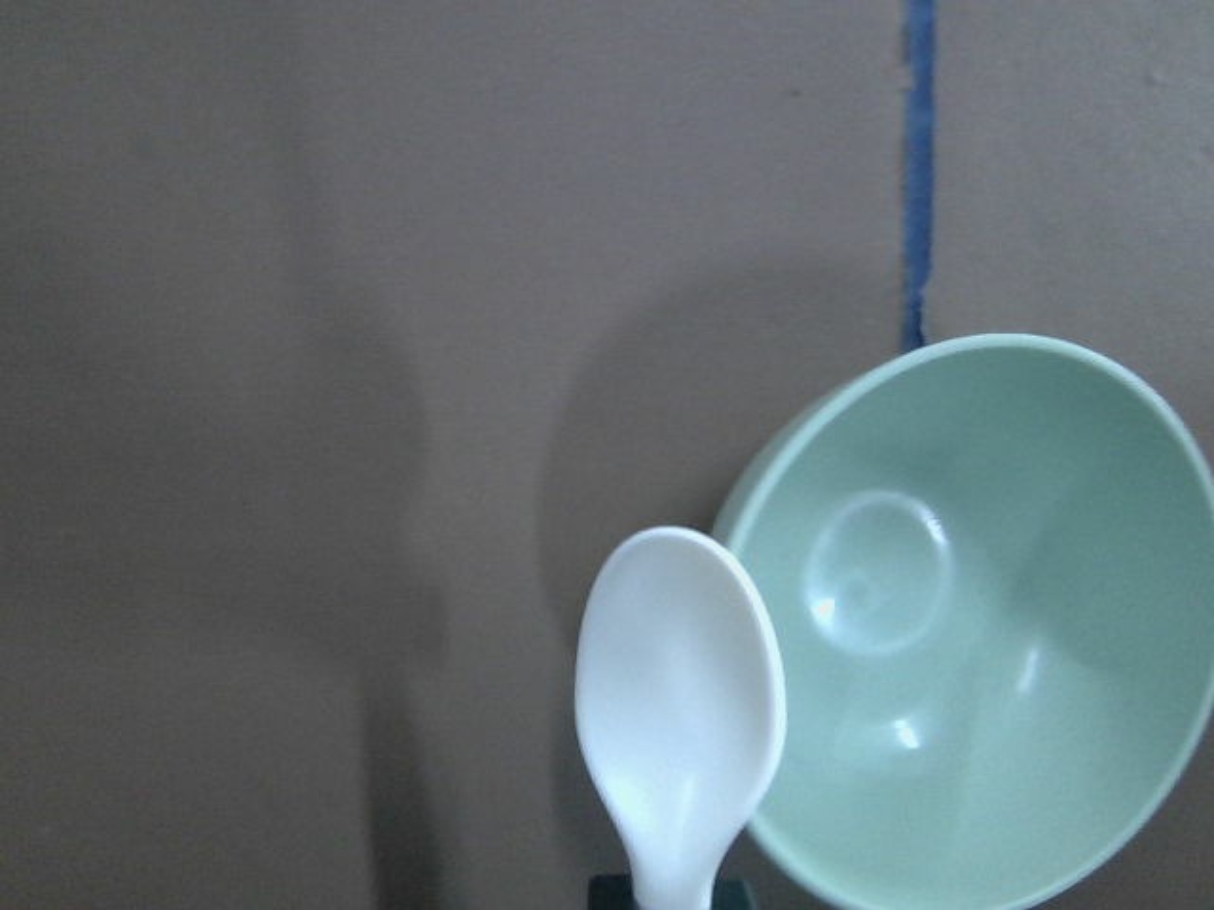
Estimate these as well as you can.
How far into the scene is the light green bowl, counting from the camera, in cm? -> 24.7
